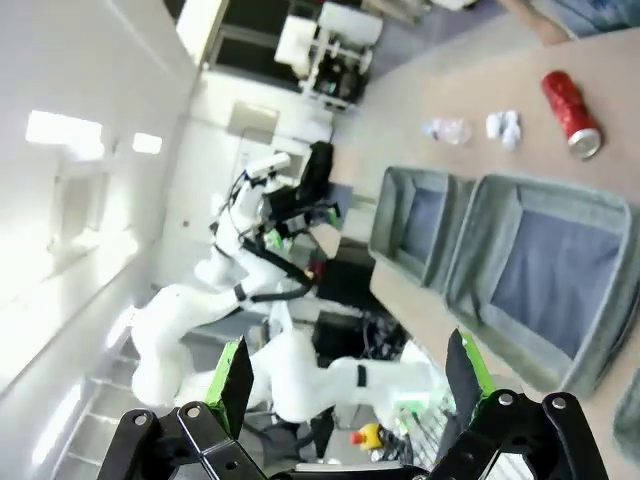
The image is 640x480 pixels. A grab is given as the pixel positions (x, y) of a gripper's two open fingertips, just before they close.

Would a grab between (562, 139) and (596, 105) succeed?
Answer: Yes

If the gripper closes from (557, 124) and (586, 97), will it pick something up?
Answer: Yes

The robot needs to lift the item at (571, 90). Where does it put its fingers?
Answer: [[556, 123], [587, 99]]

